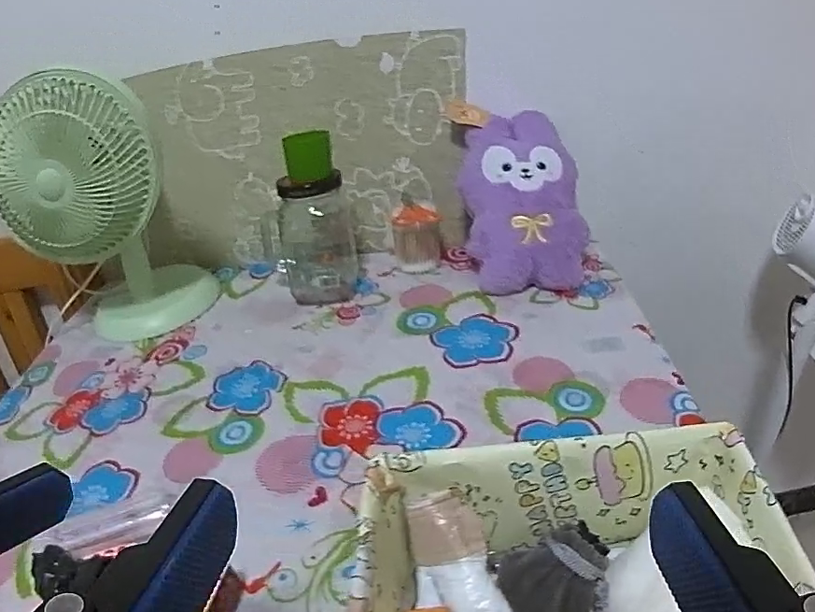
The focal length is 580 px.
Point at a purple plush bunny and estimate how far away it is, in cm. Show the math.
Location: (526, 206)
Edges: (468, 216), (576, 196)
Size in the image = √((576 - 468)² + (216 - 196)²) = 110 px
Real size ≈ 12.3 cm
Depth = focal length · real size / size in the image = 580 · 12.3 / 110 = 64.9 cm
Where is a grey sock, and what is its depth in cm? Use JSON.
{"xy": [544, 590], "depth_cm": 26.2}
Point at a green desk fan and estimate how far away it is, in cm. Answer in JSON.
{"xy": [82, 197], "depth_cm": 46.9}
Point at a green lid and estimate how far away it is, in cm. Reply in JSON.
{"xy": [308, 156], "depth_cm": 56.3}
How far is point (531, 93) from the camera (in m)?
0.659
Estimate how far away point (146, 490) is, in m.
0.394
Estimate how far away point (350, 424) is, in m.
0.455
